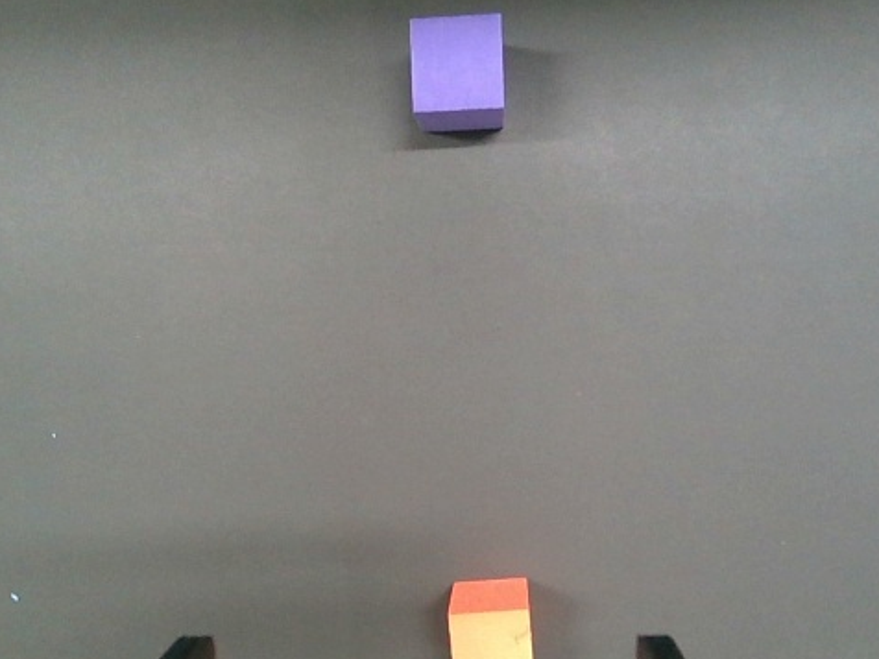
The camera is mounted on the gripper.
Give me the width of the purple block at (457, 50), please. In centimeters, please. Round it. 6 cm.
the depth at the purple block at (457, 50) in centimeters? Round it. 47 cm.
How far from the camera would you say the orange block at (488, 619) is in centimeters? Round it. 53 cm.
